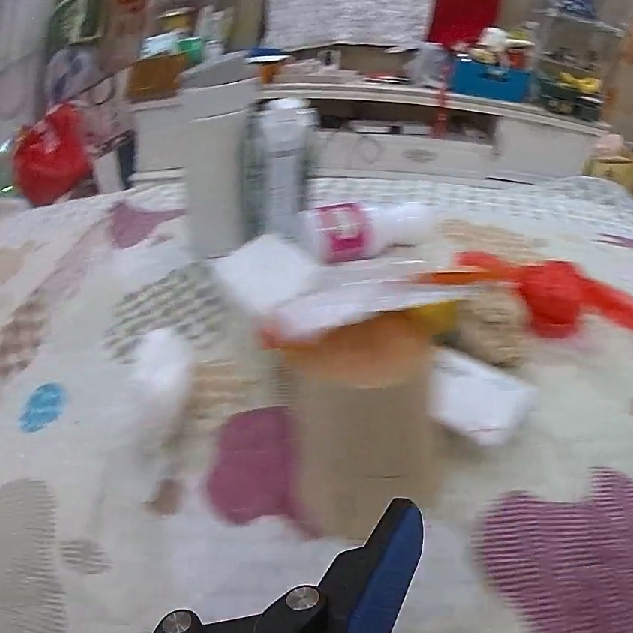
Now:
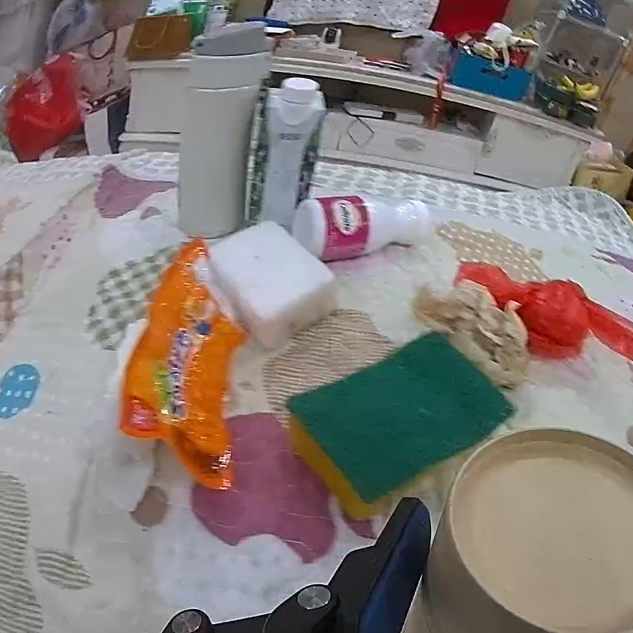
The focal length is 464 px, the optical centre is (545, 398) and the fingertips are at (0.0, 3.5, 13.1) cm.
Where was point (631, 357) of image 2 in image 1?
out of view
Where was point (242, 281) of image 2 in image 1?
[245, 289]
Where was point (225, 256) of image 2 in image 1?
[229, 269]
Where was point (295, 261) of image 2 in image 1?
[294, 267]
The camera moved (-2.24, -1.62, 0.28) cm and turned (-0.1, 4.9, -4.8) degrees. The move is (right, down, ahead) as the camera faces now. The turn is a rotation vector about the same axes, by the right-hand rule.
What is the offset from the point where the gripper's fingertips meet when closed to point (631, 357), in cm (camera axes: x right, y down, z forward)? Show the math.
Match in image 1: out of view, so can't triangulate
Estimated depth ≈ 31.1 cm
Right of the camera = (x − centre x) × depth ÷ focal length = (631 − 545) × 31.1 ÷ 464 = 5.8 cm
Down from the camera = (y − centre y) × depth ÷ focal length = (357 − 398) × 31.1 ÷ 464 = -2.7 cm
Offset = (right, down, depth) − fingertips = (5.8, -2.7, 31.1) − (0.0, 3.5, 13.1) = (5.8, -6.2, 18.0) cm
Would closing now pinch that exact spot? no
